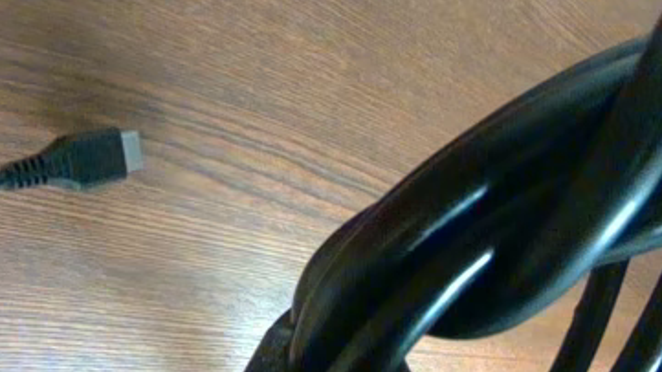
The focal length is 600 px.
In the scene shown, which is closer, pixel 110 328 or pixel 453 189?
pixel 453 189

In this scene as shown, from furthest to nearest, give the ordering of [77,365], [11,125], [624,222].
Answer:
[77,365] > [11,125] > [624,222]

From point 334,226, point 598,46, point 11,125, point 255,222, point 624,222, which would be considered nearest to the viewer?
point 624,222

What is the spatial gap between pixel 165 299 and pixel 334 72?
0.140 metres

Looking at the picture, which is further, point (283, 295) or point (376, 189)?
point (376, 189)

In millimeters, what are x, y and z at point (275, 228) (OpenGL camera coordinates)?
(-28, -21, -308)

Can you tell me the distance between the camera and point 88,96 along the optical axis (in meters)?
0.237

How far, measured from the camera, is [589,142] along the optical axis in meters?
0.071

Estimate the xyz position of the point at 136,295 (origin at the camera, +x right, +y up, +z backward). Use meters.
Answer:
(-0.086, -0.048, -0.269)

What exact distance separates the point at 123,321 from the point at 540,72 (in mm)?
325

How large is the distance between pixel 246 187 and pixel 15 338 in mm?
115

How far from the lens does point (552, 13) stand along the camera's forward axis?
0.425m

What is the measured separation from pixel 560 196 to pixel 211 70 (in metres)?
0.220

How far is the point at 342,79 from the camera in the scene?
1.034 feet

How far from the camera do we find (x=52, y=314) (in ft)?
0.811

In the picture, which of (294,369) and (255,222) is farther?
(255,222)

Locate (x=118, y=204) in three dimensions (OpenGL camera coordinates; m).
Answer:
(-0.090, -0.007, -0.255)

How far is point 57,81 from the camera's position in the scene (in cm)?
22.9

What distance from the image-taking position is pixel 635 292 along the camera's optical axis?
56.3 centimetres

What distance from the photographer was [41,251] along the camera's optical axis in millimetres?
239

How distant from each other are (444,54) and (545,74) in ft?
0.377

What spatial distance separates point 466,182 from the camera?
0.242 ft

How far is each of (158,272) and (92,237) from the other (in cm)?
3.5
